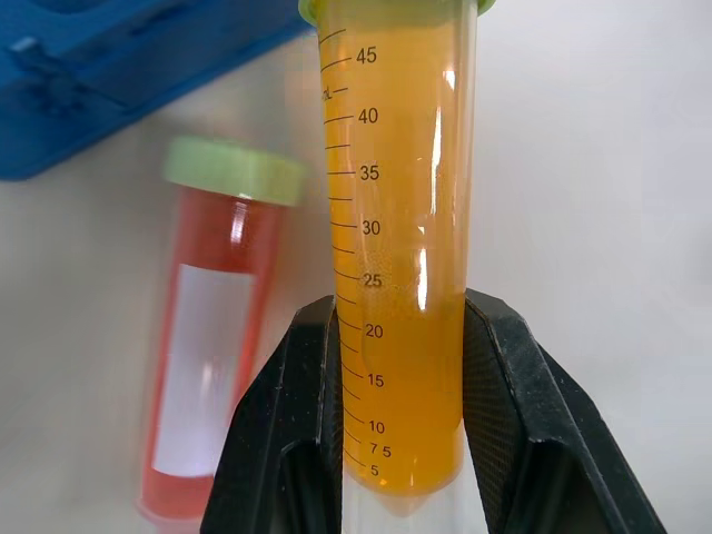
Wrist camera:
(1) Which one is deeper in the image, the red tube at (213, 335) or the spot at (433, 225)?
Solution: the red tube at (213, 335)
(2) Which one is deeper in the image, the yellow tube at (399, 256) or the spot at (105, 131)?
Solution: the spot at (105, 131)
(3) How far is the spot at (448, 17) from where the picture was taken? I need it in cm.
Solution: 7.3 centimeters
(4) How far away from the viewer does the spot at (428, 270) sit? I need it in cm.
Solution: 8.0 centimeters
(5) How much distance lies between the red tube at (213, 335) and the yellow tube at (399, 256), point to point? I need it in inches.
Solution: 2.4 inches
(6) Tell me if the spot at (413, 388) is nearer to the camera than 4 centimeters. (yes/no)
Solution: no
